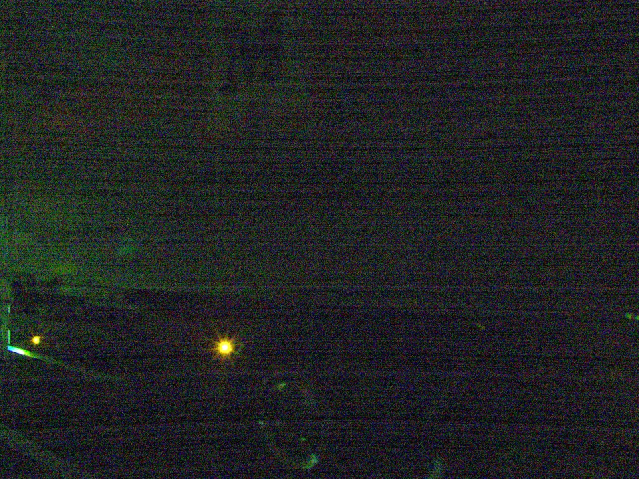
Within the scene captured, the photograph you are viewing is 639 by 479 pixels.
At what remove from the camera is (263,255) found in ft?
7.67

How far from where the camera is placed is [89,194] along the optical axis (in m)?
3.45

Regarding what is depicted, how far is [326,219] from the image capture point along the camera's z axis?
6.90 ft

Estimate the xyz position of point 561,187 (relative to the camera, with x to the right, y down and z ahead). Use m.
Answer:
(0.94, -0.20, 1.49)

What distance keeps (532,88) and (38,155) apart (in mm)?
4393

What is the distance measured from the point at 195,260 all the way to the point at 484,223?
184 centimetres

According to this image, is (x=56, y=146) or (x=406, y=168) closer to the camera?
(x=406, y=168)

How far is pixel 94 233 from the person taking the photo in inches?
131

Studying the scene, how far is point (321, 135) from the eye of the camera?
2126mm

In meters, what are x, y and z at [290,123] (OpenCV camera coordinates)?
(-0.16, -0.63, 2.25)

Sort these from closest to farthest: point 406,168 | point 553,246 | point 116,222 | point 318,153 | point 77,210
1. point 553,246
2. point 406,168
3. point 318,153
4. point 116,222
5. point 77,210

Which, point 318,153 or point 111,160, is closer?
point 318,153

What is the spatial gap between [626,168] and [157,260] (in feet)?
9.11

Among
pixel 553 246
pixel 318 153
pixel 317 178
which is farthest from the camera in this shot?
pixel 317 178

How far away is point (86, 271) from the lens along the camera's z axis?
11.3ft

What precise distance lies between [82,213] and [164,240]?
1167 mm

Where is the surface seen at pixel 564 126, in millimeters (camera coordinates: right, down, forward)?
(956, -425, 1493)

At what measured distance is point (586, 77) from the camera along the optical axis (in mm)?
1453

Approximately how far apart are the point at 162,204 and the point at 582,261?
2.60m

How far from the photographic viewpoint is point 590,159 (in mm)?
1433

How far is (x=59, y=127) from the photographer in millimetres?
3779

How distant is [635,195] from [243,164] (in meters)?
1.87

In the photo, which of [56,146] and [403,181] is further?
[56,146]
